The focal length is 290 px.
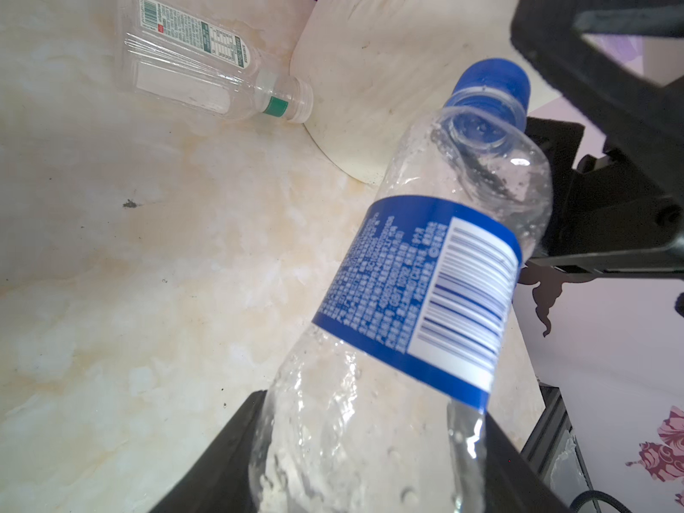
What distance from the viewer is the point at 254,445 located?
71mm

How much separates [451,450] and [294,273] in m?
0.239

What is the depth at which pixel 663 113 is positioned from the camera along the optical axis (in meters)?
0.061

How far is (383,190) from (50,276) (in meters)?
0.223

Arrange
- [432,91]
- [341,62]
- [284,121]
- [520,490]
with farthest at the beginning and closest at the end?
[284,121] > [341,62] > [432,91] > [520,490]

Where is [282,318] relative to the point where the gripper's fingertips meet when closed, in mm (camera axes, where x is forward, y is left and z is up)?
(175, 58, -6)

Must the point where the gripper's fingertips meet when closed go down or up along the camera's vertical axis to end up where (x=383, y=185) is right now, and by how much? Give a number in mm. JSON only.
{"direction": "up", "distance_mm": 67}

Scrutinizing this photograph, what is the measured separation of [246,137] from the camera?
29.2 centimetres

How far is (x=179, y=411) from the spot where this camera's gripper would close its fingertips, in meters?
0.174

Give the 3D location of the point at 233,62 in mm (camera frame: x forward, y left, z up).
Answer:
(234, 89, 150)

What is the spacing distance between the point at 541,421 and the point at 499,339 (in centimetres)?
60.0

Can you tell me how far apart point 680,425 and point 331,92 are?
717 millimetres

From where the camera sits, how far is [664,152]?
2.45 inches

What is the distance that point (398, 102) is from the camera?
25.5 cm

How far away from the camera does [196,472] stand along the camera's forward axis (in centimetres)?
6.4

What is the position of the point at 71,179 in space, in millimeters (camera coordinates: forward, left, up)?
(205, 187, 50)

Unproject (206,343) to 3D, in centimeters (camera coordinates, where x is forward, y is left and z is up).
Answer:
(23.1, 10.4, -6.2)

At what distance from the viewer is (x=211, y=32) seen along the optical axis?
22.8 cm

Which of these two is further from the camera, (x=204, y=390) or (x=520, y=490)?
(x=204, y=390)

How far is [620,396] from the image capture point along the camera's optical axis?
50.2cm

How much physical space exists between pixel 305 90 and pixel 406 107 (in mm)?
110

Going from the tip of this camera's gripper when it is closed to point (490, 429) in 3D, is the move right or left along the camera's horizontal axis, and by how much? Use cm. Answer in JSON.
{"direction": "right", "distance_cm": 3.3}

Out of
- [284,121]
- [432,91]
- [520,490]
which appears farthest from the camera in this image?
[284,121]

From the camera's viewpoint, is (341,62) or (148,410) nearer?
(148,410)

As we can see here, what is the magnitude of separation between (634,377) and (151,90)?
78.7 centimetres

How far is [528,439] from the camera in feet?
1.539
